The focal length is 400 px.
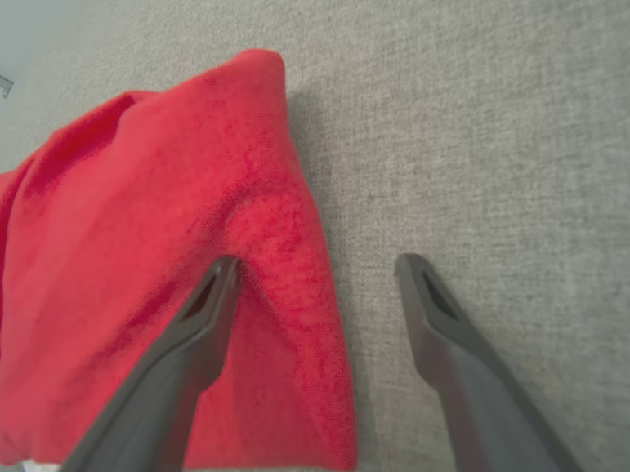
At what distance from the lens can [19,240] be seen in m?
0.13

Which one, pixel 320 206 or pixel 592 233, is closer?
pixel 592 233

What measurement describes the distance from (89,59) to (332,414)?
0.997ft

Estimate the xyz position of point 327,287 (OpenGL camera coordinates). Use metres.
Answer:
(0.003, -0.013, -0.101)

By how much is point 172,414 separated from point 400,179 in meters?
0.07

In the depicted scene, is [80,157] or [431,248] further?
[80,157]

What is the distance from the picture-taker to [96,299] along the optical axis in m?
0.11

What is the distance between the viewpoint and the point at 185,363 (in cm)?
7.2

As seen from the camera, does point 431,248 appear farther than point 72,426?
No

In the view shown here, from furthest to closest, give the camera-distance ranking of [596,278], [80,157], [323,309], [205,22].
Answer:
[205,22], [80,157], [323,309], [596,278]

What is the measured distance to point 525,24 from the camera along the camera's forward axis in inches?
3.57

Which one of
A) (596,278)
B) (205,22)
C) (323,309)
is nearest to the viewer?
(596,278)

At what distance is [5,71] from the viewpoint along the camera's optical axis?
41.76 inches

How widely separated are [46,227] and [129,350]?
5.2cm

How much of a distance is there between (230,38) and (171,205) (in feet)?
0.30

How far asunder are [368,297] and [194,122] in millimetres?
62

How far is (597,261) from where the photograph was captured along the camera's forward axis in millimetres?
74

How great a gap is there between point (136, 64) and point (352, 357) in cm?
20.0

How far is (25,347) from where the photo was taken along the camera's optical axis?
127 millimetres

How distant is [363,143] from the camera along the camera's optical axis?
10.9cm

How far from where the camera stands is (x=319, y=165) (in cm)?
11.7

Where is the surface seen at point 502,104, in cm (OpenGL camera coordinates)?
(4.2, 2.9, -9.0)

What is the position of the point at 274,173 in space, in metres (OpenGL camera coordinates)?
(-0.010, 0.015, -0.100)
